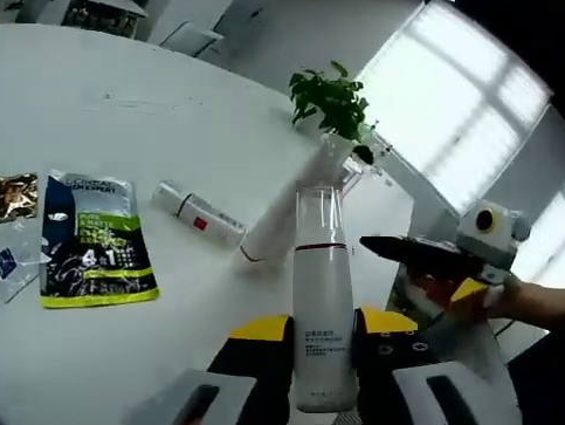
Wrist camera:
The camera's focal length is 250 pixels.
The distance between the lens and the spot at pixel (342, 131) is 1.025 m.
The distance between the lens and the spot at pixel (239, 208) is 0.382 m.
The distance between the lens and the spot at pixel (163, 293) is 0.209 m.
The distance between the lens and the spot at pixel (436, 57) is 1.793 m.
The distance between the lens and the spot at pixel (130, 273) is 0.197 m.
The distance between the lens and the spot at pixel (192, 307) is 0.218 m.
